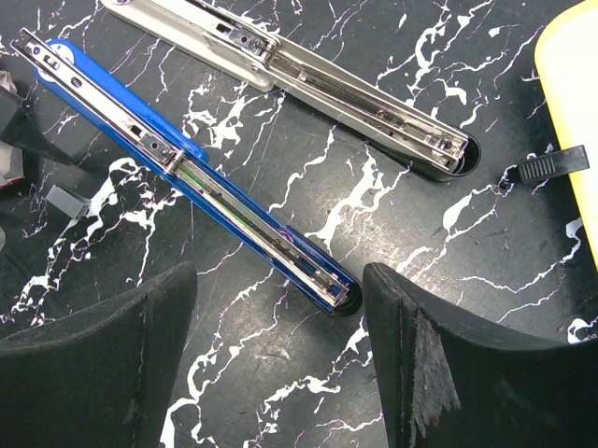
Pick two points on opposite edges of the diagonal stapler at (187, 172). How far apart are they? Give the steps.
Real size ≈ 3.1 cm
Edge pixels: (175, 188), (204, 152)
Size in the image = √((204 − 175)² + (188 − 152)²) = 46 px
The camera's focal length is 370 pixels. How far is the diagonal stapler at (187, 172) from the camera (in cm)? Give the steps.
Depth = focal length × real size ÷ size in the image = 370 × 3.1 ÷ 46 = 24.9 cm
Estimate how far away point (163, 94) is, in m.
0.26
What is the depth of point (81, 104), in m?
0.26
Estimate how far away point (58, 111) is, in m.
0.27
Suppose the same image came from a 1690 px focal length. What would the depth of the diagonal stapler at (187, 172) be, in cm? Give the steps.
Depth = focal length × real size ÷ size in the image = 1690 × 3.1 ÷ 46 = 113.9 cm
